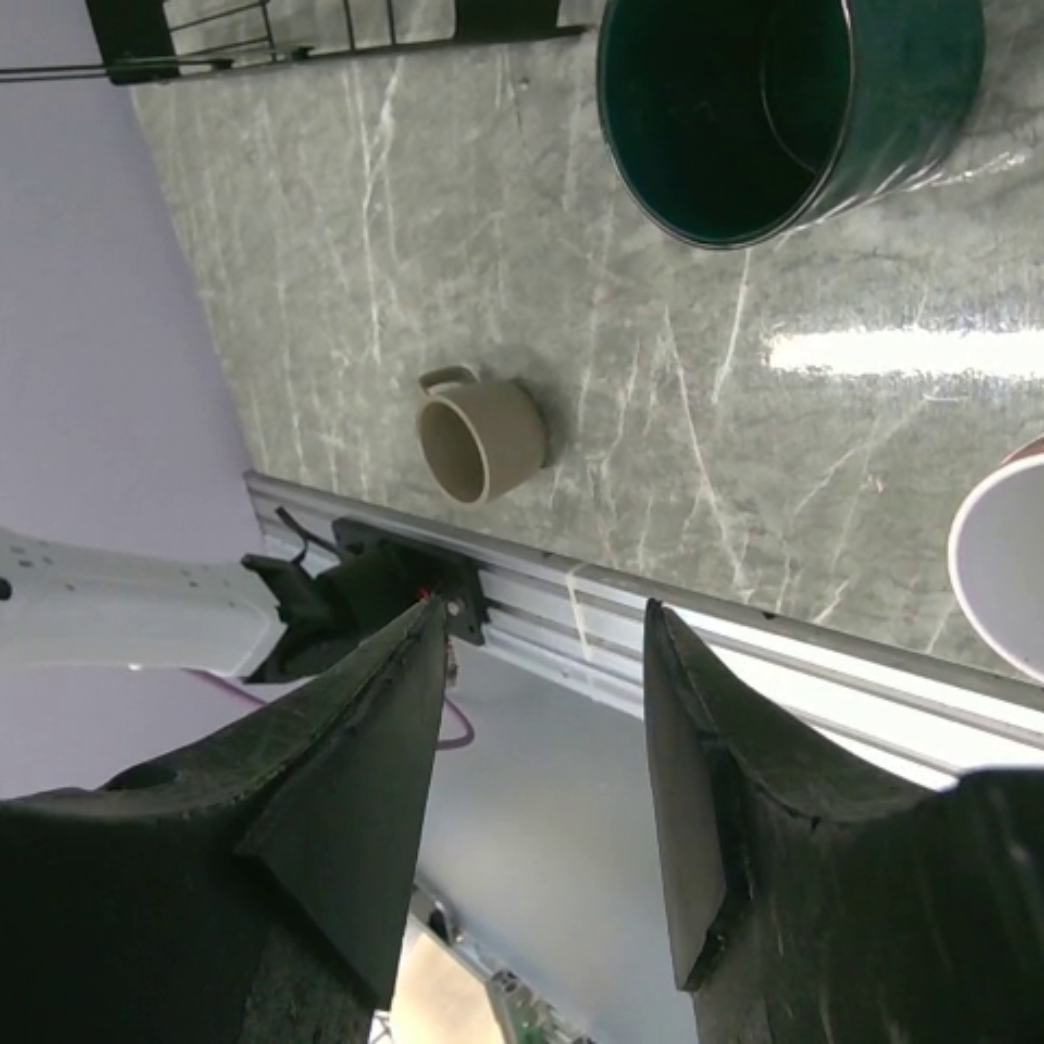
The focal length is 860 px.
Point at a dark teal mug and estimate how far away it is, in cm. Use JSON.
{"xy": [760, 118], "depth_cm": 30.3}
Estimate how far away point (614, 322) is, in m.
0.416
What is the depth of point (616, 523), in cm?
47.4
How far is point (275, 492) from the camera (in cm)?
83.4
